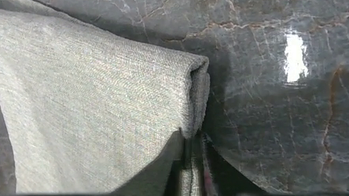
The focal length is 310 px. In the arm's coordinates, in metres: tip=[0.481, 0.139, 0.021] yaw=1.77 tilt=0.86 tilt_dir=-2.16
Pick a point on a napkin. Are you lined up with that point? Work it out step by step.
Napkin: at (86, 104)
Going straight down, the gripper lands at: (190, 138)
Gap right in the image ≈ -0.087 m
Gap up in the image ≈ -0.001 m
Image right, in the arm's axes = (cos(yaw), sin(yaw)) = (cos(1.77), sin(1.77)) = (-0.198, 0.980)
Image up, in the arm's axes = (-sin(yaw), cos(yaw)) = (-0.980, -0.198)
Move = gap right * image right + gap up * image up = -0.087 * (-0.198, 0.980) + (-0.001) * (-0.980, -0.198) = (0.018, -0.085) m
Target = tip + move = (0.481, 0.139) + (0.018, -0.085) = (0.499, 0.054) m
Distance to move = sqrt(0.018^2 + (-0.085)^2) = 0.087 m
Lined up (within 0.02 m)? 0.087 >= 0.02, so no
